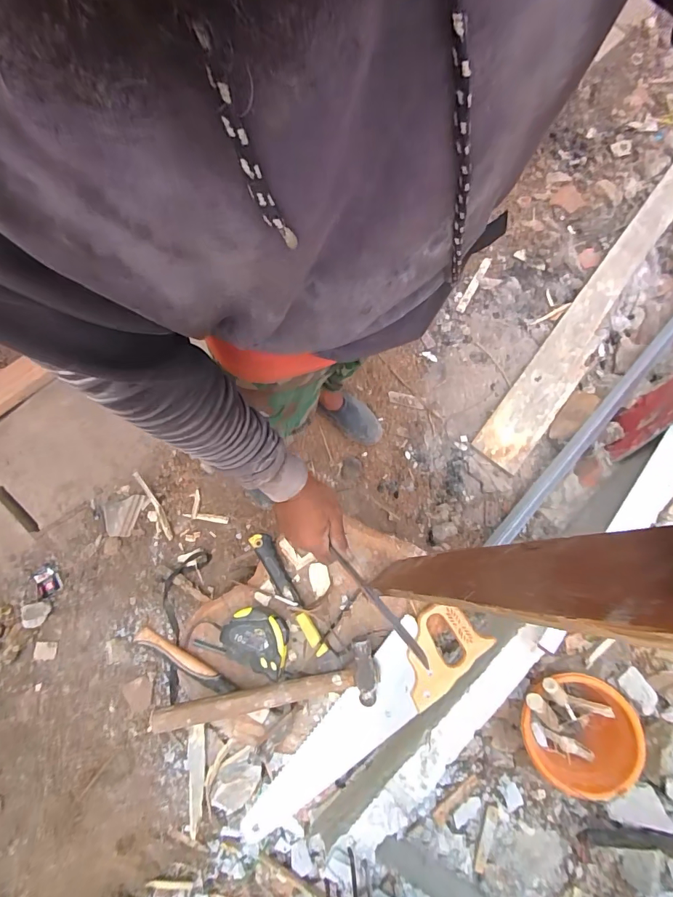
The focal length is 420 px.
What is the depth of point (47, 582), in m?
1.289
